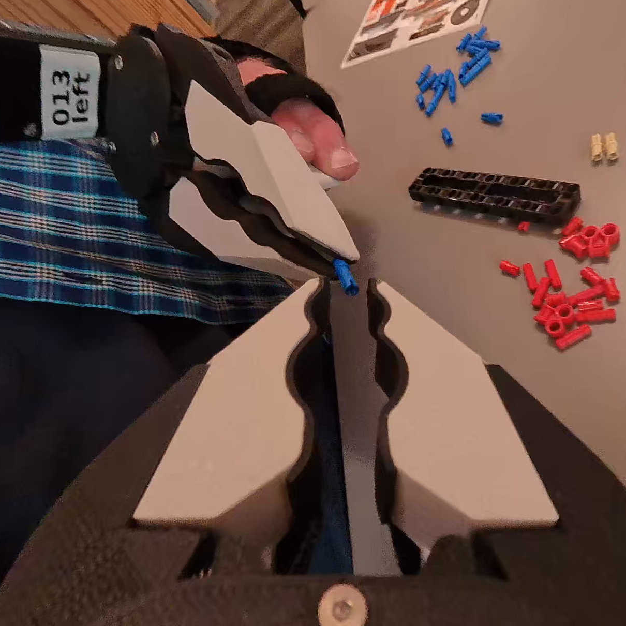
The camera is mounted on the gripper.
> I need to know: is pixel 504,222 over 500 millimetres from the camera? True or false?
false
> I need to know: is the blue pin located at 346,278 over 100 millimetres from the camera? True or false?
true
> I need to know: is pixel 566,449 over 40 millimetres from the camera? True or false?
true
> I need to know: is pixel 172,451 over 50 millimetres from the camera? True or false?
true
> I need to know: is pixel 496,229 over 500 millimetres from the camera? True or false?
false
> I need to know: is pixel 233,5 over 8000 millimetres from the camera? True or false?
false
